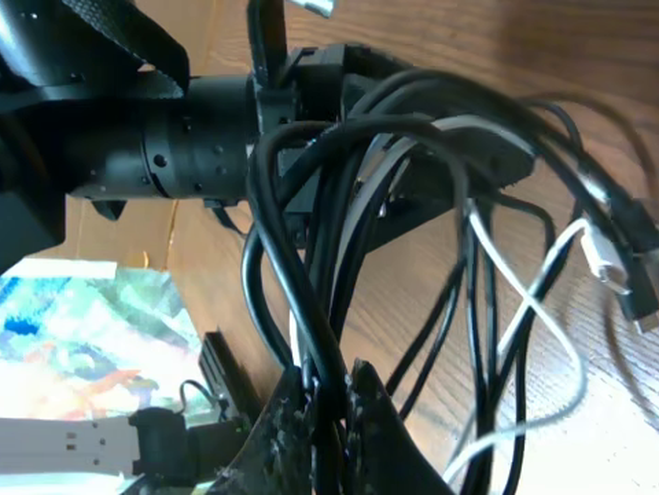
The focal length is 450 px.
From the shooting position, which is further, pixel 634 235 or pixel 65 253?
pixel 65 253

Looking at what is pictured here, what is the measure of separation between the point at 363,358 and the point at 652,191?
256mm

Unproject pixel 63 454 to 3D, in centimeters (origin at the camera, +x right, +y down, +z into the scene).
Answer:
(-25.2, 19.6, 41.5)

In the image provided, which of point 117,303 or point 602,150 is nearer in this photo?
point 602,150

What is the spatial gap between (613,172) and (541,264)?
6.3cm

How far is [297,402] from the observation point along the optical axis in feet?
0.250

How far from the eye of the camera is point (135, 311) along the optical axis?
1.036 metres

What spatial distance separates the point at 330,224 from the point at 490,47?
0.272m

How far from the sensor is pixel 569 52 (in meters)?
0.263

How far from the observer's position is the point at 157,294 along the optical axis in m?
1.045

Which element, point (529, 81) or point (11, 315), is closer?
point (529, 81)

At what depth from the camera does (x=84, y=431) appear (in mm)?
442

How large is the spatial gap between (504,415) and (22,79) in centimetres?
30.4

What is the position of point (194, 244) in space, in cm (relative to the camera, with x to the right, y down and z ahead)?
(-25.6, -0.7, 83.8)

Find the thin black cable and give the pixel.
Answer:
[278,261]

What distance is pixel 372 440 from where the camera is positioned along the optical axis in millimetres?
64

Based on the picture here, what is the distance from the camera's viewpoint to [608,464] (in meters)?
0.231

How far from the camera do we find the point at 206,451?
1.637ft
